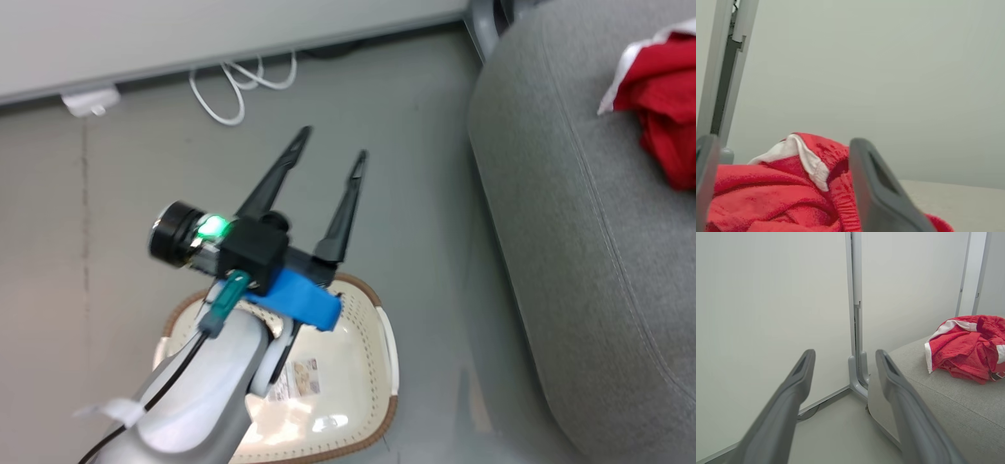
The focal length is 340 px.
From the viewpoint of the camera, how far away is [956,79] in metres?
0.945

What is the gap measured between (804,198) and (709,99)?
0.491m

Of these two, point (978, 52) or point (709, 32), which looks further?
point (978, 52)

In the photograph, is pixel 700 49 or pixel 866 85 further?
pixel 866 85

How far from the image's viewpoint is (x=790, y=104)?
755mm

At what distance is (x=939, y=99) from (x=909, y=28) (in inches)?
9.09

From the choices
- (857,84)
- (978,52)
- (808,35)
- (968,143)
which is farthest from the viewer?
(968,143)

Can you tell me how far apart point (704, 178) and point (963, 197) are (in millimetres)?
568

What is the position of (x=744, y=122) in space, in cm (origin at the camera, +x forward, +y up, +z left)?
(72.2, -1.5, 23.8)

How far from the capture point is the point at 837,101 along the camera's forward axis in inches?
31.76

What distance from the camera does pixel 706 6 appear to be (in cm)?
59.1

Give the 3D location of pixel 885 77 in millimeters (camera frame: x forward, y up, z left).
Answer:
(840, 92, -80)

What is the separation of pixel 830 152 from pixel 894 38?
56.9cm

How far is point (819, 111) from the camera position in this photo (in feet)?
2.616

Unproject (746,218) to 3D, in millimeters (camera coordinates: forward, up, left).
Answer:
(244, -79, 80)

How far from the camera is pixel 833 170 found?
27.9 centimetres

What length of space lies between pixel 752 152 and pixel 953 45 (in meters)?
0.560

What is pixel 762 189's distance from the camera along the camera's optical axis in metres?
0.263

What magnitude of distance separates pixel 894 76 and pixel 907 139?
203 mm

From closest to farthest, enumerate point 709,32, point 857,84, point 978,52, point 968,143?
point 709,32, point 857,84, point 978,52, point 968,143

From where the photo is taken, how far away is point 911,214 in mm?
80

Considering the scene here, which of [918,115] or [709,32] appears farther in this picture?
[918,115]

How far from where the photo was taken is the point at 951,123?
1.010 meters
